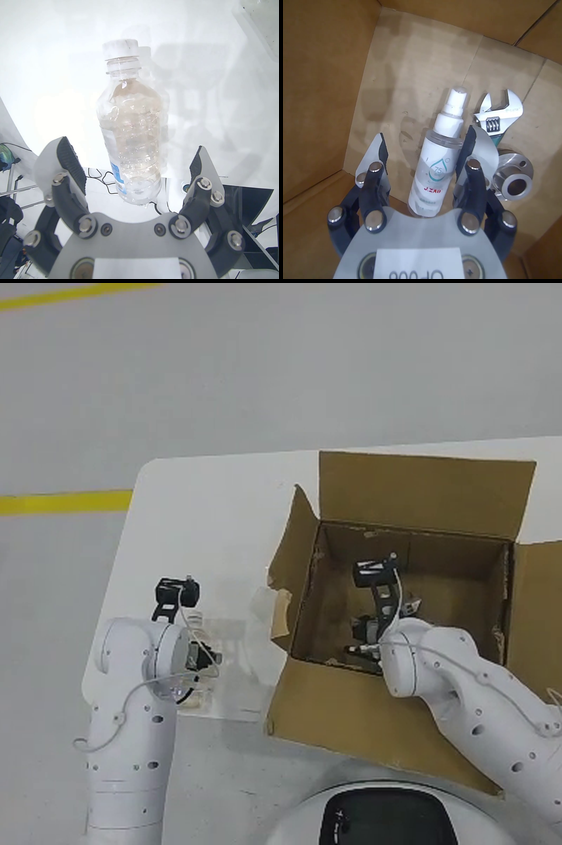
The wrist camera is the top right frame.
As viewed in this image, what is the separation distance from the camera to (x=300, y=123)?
0.372 ft

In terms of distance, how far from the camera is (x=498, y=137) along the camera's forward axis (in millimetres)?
127

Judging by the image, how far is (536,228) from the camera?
14.7 centimetres

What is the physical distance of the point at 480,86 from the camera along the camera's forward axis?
0.122 metres

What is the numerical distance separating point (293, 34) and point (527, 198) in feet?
0.878

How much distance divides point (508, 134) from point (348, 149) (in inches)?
8.12

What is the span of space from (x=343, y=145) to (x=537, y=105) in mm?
235

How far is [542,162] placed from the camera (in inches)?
5.03

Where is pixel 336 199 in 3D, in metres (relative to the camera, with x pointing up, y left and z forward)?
(-0.071, 0.103, 0.153)

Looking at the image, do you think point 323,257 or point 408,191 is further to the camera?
point 408,191

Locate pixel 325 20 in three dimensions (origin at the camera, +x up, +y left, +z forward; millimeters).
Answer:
(98, 80, 92)

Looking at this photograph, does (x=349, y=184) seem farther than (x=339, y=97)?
Yes

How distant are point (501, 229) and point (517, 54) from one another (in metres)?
0.142

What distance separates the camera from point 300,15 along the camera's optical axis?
0.076 m

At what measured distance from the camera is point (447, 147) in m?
0.110

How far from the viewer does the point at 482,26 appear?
0.337 ft

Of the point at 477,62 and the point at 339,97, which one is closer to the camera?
the point at 477,62

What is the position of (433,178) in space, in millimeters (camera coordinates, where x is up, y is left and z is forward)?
(-36, -10, 120)

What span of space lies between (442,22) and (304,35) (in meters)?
0.120

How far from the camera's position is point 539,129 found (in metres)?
0.120

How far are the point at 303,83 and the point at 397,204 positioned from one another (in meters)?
0.171

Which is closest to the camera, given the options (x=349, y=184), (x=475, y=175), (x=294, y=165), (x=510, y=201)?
(x=475, y=175)

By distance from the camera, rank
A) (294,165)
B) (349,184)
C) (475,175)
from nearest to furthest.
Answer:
1. (475,175)
2. (294,165)
3. (349,184)
